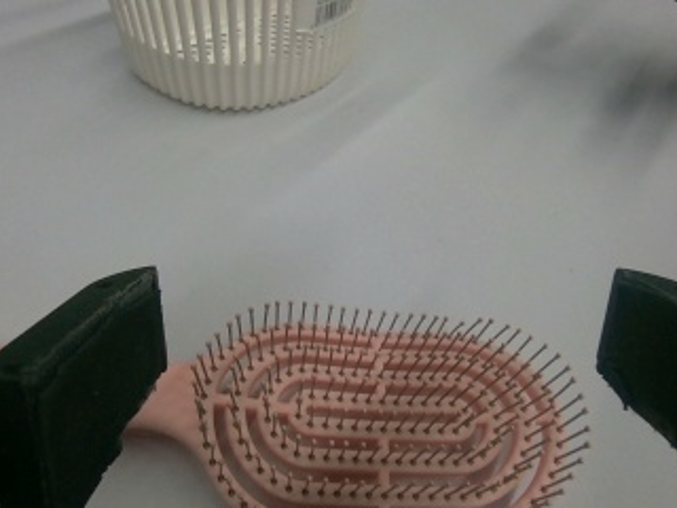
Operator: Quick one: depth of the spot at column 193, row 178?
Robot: Maybe 9.1 in.
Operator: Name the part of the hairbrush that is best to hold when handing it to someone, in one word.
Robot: Handle
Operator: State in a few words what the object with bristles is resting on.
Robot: A plain white surface
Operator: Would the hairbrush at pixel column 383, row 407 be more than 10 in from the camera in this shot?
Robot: nope
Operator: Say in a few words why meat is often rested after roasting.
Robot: To keep its juices in
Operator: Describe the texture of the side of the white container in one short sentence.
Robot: Its side is made of vertical ribs or slats.
